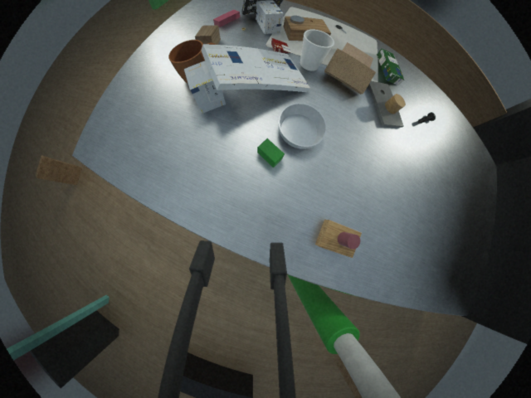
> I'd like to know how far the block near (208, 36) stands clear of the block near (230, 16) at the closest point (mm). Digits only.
69
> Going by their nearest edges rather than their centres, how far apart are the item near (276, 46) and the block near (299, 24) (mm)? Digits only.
16
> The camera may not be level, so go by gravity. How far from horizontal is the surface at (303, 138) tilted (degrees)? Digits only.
0
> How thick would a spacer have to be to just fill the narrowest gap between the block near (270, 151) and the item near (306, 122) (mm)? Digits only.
24
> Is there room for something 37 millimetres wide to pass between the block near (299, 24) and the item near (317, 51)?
yep
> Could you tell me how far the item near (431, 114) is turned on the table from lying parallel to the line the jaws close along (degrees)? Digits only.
25
